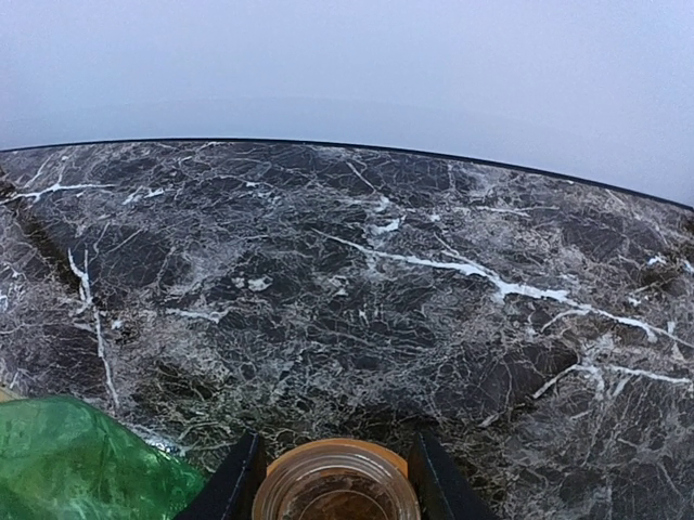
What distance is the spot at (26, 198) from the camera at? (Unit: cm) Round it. 34 centimeters
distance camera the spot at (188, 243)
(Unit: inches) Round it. 11 inches
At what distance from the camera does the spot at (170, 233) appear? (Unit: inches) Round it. 11 inches
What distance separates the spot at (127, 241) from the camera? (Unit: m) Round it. 0.28 meters
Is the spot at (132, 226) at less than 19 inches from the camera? Yes
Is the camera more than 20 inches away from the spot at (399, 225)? No
